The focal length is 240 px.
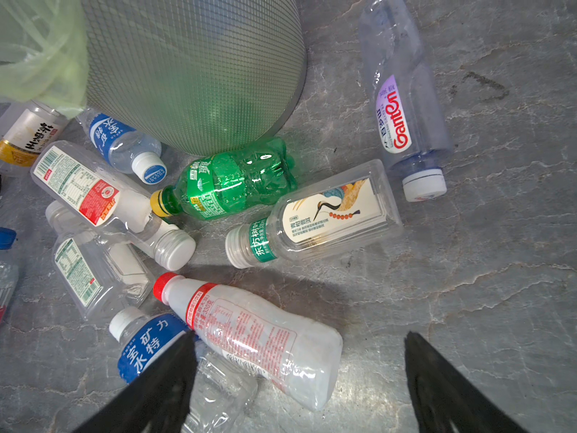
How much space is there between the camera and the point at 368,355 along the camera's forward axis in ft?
0.74

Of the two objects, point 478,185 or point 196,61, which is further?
point 478,185

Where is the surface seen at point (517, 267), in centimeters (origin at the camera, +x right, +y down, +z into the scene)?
(19.6, 4.0, 20.0)

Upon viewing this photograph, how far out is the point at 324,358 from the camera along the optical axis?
182mm

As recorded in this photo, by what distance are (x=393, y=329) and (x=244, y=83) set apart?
9.66 inches

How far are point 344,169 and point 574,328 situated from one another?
222 mm

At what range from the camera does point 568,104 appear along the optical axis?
0.672 feet

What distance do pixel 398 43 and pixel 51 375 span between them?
545 mm

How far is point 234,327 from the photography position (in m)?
0.21

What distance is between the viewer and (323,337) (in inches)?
7.55

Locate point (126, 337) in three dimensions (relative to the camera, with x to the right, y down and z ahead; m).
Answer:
(-0.160, 0.111, 0.249)

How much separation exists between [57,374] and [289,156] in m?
0.40

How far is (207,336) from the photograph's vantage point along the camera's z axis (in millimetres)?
222

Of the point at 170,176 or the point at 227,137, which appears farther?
the point at 170,176

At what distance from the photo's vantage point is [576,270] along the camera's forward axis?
188 millimetres

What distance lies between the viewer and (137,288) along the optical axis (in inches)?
11.32

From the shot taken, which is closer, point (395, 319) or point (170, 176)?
point (395, 319)

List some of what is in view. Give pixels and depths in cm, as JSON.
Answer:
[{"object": "Ganten bottle", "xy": [403, 108], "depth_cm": 19.7}, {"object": "red-capped bottle", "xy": [249, 329], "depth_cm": 20.6}, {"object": "green bottle", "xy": [234, 180], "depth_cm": 23.0}]
